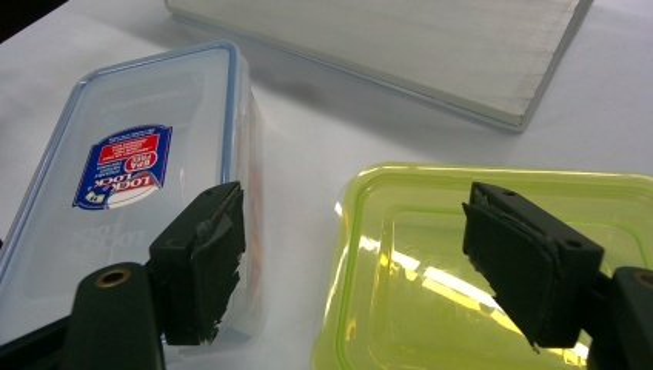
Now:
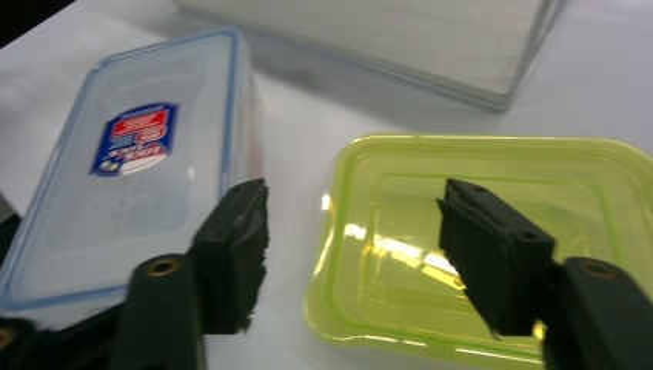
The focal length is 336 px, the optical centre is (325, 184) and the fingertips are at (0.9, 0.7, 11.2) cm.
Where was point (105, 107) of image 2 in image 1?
[92, 128]
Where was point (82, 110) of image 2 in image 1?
[65, 132]
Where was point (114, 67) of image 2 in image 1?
[102, 82]
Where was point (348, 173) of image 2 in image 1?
[359, 206]
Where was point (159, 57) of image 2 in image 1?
[151, 73]
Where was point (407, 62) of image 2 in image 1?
[416, 79]
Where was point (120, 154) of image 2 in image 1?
[108, 184]
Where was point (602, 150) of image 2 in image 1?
[638, 187]
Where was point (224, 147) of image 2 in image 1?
[221, 178]
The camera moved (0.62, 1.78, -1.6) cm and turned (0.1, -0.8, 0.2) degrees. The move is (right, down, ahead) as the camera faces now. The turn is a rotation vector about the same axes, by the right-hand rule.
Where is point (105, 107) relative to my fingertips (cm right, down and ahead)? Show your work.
Same point in image 1: (92, 128)
Lens distortion: small
With the camera's turn undone = (92, 128) rotated by (-0.1, 0.8, -0.2) degrees = (99, 130)
Parallax in y = 130 - 107 = 23 px
Pixels from centre = 130 - 184 = -54 px
Depth = (focal length * move down - pixels from centre * move ahead) / parallax = (336 * 1.78 - (-54) * (-1.6)) / 23 = (598.08 - 86.4) / 23 = 511.68 / 23 = 22.2 cm
Right of the camera: about -14.7 cm
Down from the camera: about -5.2 cm
Offset = (right, down, depth) - fingertips = (-14.7, -5.2, 22.2) - (0.9, 0.7, 11.2) = (-15.6, -5.9, 11.0) cm
Would closing now pinch that exact spot? no
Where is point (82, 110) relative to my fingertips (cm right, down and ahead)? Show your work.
Same point in image 1: (65, 132)
Lens distortion: small
With the camera's turn undone = (65, 132) rotated by (-0.1, 0.8, -0.2) degrees = (72, 134)
Parallax in y = 134 - 110 = 24 px
Pixels from centre = 134 - 184 = -50 px
Depth = (focal length * move down - pixels from centre * move ahead) / parallax = (336 * 1.78 - (-50) * (-1.6)) / 24 = (598.08 - 80) / 24 = 518.08 / 24 = 21.6 cm
Right of the camera: about -15.8 cm
Down from the camera: about -4.8 cm
Offset = (right, down, depth) - fingertips = (-15.8, -4.8, 21.6) - (0.9, 0.7, 11.2) = (-16.7, -5.5, 10.4) cm
Would closing now pinch that exact spot? no
